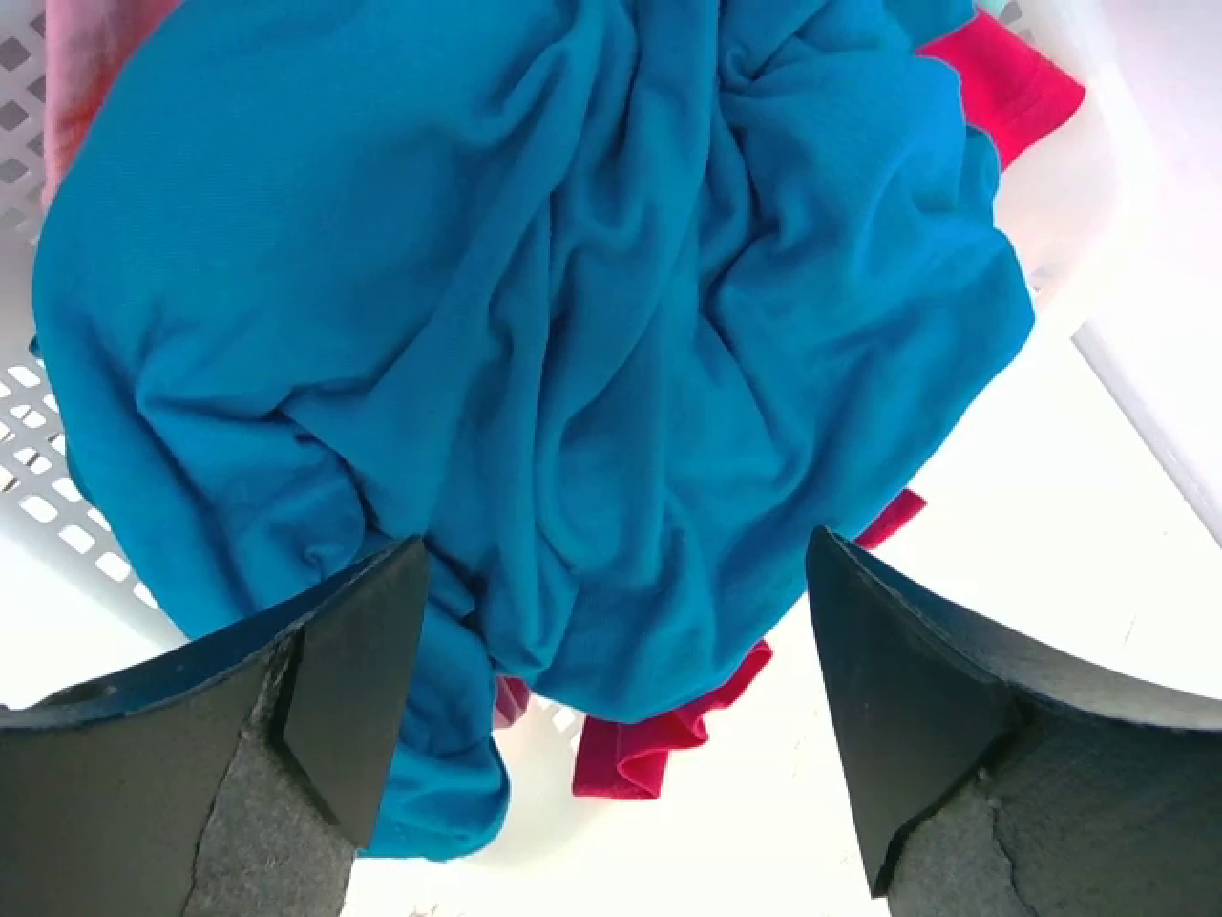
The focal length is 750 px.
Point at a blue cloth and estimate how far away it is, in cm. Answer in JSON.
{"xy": [608, 297], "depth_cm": 16.1}
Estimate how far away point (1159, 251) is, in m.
0.333
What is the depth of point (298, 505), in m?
0.187
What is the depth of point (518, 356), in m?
0.161
